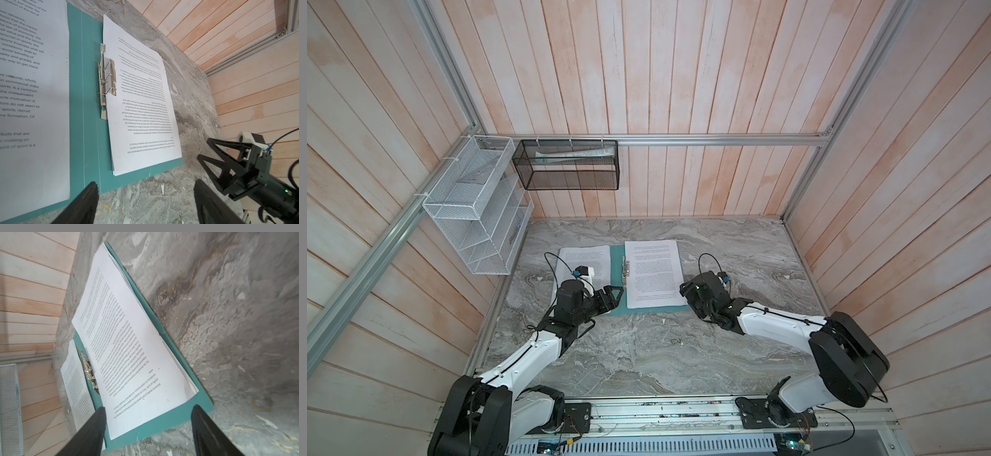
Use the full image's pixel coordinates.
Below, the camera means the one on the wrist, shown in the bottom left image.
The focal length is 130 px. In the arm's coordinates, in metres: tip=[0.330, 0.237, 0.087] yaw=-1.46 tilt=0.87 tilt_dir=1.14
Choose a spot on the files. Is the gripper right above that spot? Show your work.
Files: at (130, 348)
Where the gripper would land: (186, 386)
Gap right in the image ≈ -0.097 m
Gap up in the image ≈ 0.034 m
Image right, in the arm's axes = (cos(yaw), sin(yaw)) = (cos(-1.46), sin(-1.46)) = (0.111, -0.994)
Image up, in the arm's axes = (-sin(yaw), cos(yaw)) = (0.994, 0.111)
Move = gap right × image right + gap up × image up = -0.097 × (0.111, -0.994) + 0.034 × (0.994, 0.111) = (0.023, 0.100) m
New position = tip + move = (0.330, 0.237) + (0.023, 0.100) = (0.353, 0.337) m
Length of the move = √(0.023² + 0.100²) = 0.103 m
Lined up (within 0.02 m)? 0.103 ≥ 0.02, so no
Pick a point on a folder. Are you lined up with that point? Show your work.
Folder: at (169, 424)
Where the gripper would land: (186, 386)
Gap right in the image ≈ -0.022 m
Gap up in the image ≈ -0.053 m
Image right, in the arm's axes = (cos(yaw), sin(yaw)) = (cos(-1.46), sin(-1.46)) = (0.111, -0.994)
Image up, in the arm's axes = (-sin(yaw), cos(yaw)) = (0.994, 0.111)
Move = gap right × image right + gap up × image up = -0.022 × (0.111, -0.994) + (-0.053) × (0.994, 0.111) = (-0.055, 0.016) m
New position = tip + move = (0.330, 0.237) + (-0.055, 0.016) = (0.275, 0.253) m
Length of the move = √((-0.055)² + 0.016²) = 0.057 m
Lined up (within 0.02 m)? 0.057 ≥ 0.02, so no
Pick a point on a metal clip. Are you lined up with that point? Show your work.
Metal clip: at (89, 370)
Where the gripper would land: (186, 386)
Gap right in the image ≈ -0.262 m
Gap up in the image ≈ -0.033 m, after correcting for the viewing angle (in raw pixels, the point is above the landing spot)
Image right, in the arm's axes = (cos(yaw), sin(yaw)) = (cos(-1.46), sin(-1.46)) = (0.111, -0.994)
Image up, in the arm's axes = (-sin(yaw), cos(yaw)) = (0.994, 0.111)
Move = gap right × image right + gap up × image up = -0.262 × (0.111, -0.994) + (-0.033) × (0.994, 0.111) = (-0.062, 0.257) m
New position = tip + move = (0.330, 0.237) + (-0.062, 0.257) = (0.268, 0.494) m
Length of the move = √((-0.062)² + 0.257²) = 0.264 m
Lined up (within 0.02 m)? 0.264 ≥ 0.02, so no
